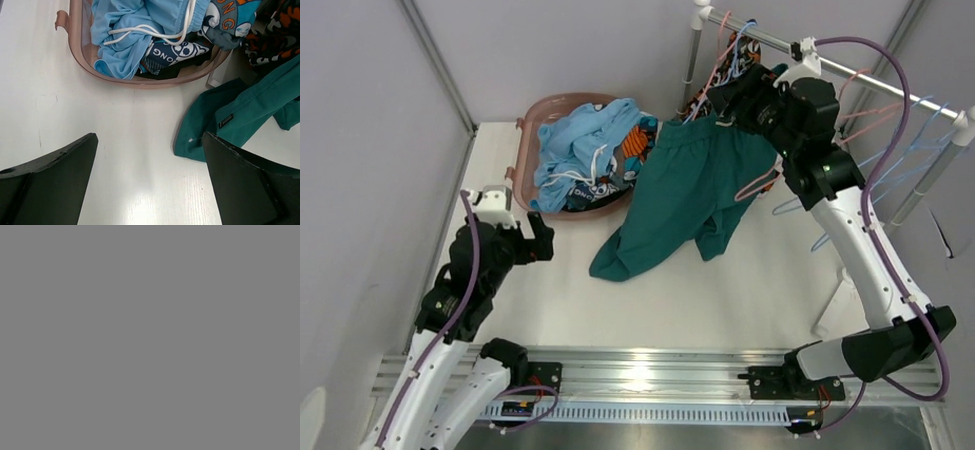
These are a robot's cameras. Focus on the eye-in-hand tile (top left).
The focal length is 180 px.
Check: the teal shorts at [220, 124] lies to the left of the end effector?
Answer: No.
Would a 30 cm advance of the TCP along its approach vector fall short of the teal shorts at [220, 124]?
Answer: No.
